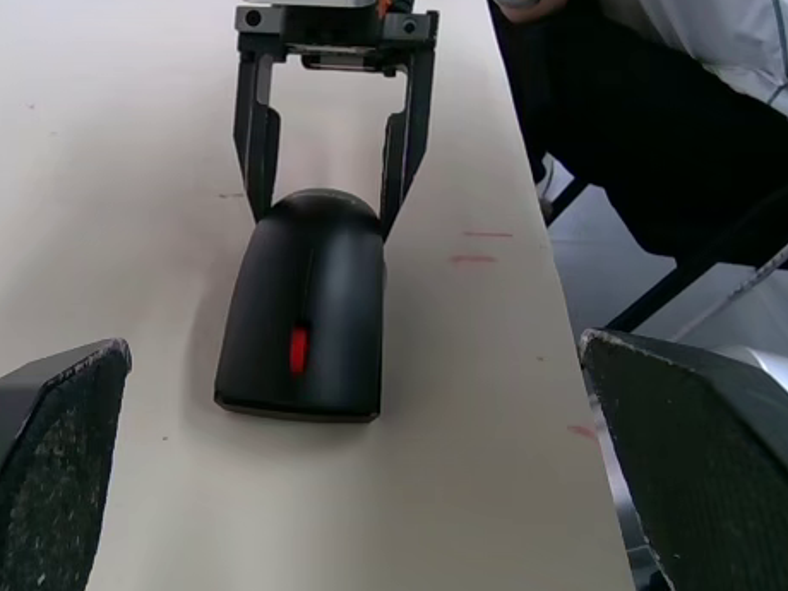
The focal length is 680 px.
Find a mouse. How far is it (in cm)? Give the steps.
Position in the image: (305, 316)
Edge pixels: (233, 296), (382, 311)
Size in pixels = √((382 − 233)² + (311 − 296)²) = 150 px
True size ≈ 5.6 cm
Depth = focal length × true size ÷ size in pixels = 680 × 5.6 ÷ 150 = 25.4 cm
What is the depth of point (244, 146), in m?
0.285
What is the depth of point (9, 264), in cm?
30.1
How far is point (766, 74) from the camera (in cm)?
74.9
